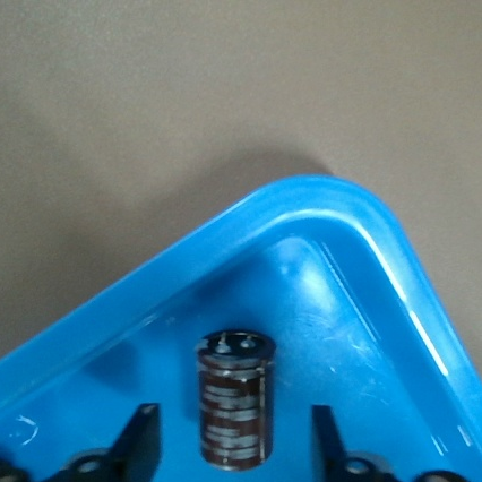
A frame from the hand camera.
Q1. For my lab report, what is the width of the capacitor seen at 235,395?
A1. Approx. 2.5 centimeters.

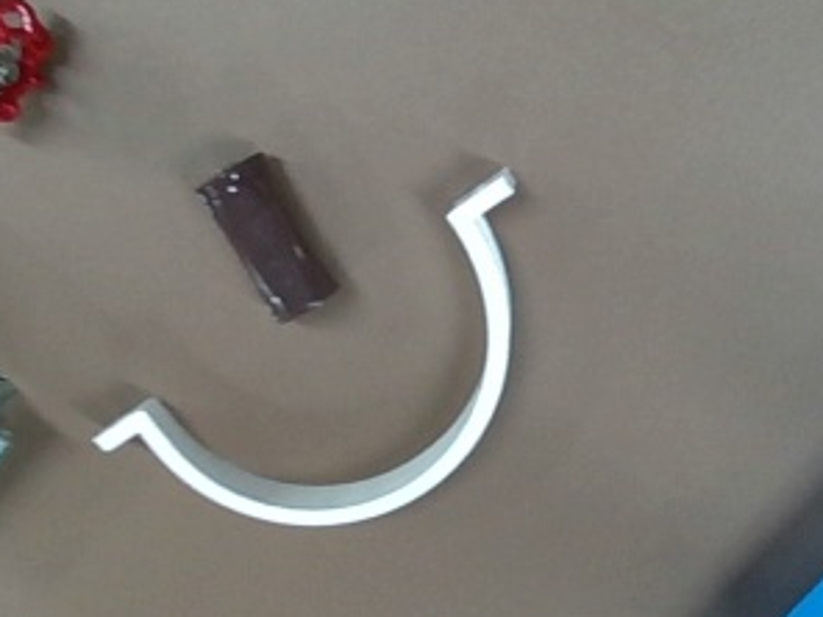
Q2. For my lab report, what is the width of the small dark-brown block seen at 268,240?
A2. Approx. 2.6 centimeters.

